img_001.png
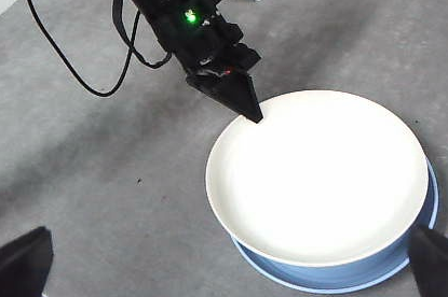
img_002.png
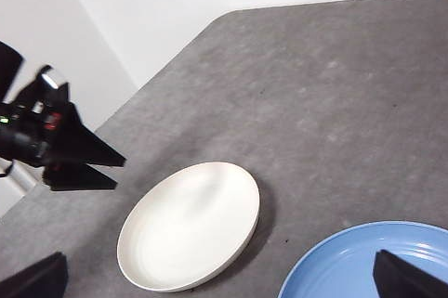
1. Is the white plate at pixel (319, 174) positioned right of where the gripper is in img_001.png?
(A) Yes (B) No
A
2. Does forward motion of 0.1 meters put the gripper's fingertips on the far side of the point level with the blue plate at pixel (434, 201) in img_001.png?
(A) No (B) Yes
A
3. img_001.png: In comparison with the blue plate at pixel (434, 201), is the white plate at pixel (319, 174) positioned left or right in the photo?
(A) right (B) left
B
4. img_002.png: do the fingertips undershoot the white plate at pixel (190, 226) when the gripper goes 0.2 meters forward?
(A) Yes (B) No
A
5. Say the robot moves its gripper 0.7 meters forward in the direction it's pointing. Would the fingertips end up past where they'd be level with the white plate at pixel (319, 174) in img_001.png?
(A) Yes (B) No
A
